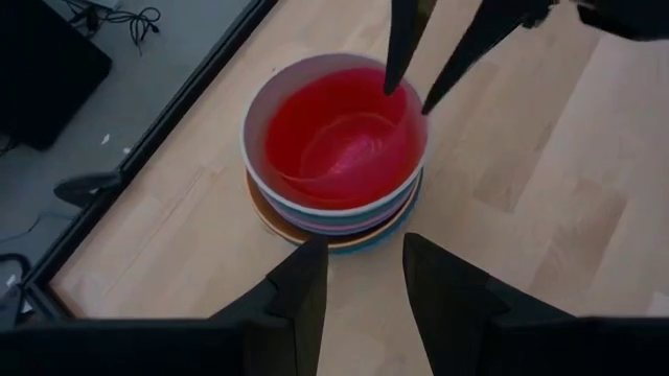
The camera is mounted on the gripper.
Which one is farther, camera-wise: the spot at column 35, row 206 or the spot at column 243, row 259? Tell me briefly.
Answer:
Farther: the spot at column 35, row 206
distance camera the spot at column 142, row 280
Tell me briefly.
Answer:
Estimated at 0.433 metres.
Is the spot at column 52, row 103 out past 0.77 metres from the camera? Reply YES or NO.
Answer:
YES
the spot at column 69, row 230 or the spot at column 172, row 312 nearer to camera
Tell me briefly.
Answer:
The spot at column 172, row 312, I think.
